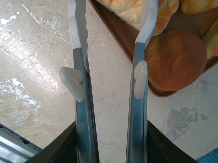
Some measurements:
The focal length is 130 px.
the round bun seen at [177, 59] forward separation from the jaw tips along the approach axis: 9.8 cm
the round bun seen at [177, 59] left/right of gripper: right
